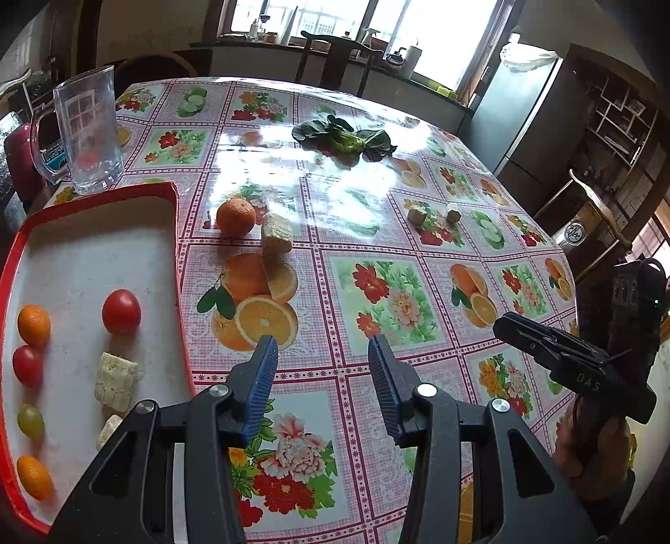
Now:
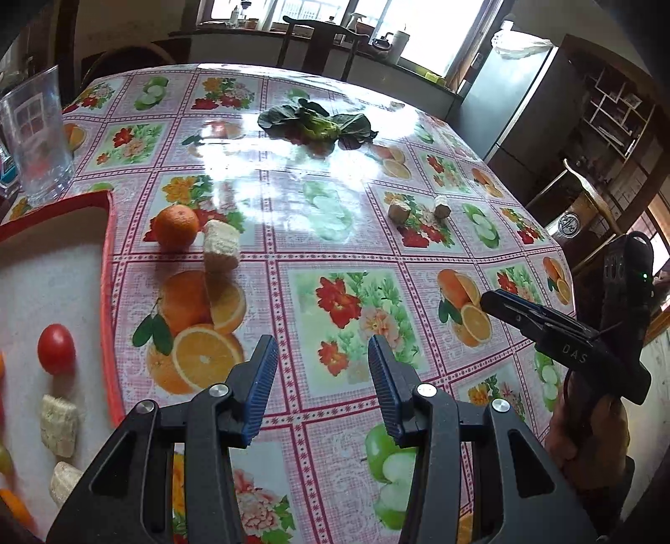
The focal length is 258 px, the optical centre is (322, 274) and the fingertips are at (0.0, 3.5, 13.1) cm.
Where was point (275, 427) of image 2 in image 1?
[323, 378]
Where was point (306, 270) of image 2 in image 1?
[344, 257]
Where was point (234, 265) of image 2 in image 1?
[288, 249]
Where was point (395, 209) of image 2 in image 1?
[413, 213]
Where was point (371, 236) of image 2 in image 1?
[394, 234]
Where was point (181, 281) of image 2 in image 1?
[241, 261]
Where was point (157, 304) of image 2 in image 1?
[220, 279]
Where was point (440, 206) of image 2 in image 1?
[451, 211]
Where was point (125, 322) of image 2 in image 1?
[190, 293]
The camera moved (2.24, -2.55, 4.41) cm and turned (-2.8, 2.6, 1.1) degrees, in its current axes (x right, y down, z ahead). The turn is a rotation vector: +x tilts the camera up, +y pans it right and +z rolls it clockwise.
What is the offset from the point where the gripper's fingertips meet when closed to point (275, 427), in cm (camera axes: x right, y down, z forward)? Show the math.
Same point in image 1: (323, 378)
Lens distortion: too large to triangulate
Estimated depth ~ 13.4 cm
Right of the camera ~ -2.8 cm
Down from the camera ~ 9.2 cm
From the fingertips = (right, down, depth) - fingertips = (-2.8, 9.2, 13.4) - (0.0, 3.5, 13.1) = (-2.8, 5.7, 0.3) cm
If I closed now, would that point be between the fingertips? no
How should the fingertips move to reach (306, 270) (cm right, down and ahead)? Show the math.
Same point in image 1: (344, 257)
Lens distortion: small
With the camera's turn undone = (344, 257) rotated by (2.8, -2.6, -1.1) degrees = (332, 244)
Disparity in x = 332 - 306 = 26 px
Pixels from centre = 332 - 322 = 10 px
Depth = (focal length * move right - pixels from centre * move ahead) / disparity = (258 * 2.24 - 10 * 4.41) / 26 = (577.92 - 44.1) / 26 = 533.82 / 26 = 20.5 cm
Right of the camera = (x - centre x) * depth / focal length = (306 - 322) * 20.5 / 258 = -1.3 cm
Down from the camera = (y - centre y) * depth / focal length = (270 - 274) * 20.5 / 258 = -0.3 cm
From the fingertips = (right, down, depth) - fingertips = (-1.3, -0.3, 20.5) - (0.0, 3.5, 13.1) = (-1.3, -3.8, 7.4) cm
If I closed now, would that point be between the fingertips? no
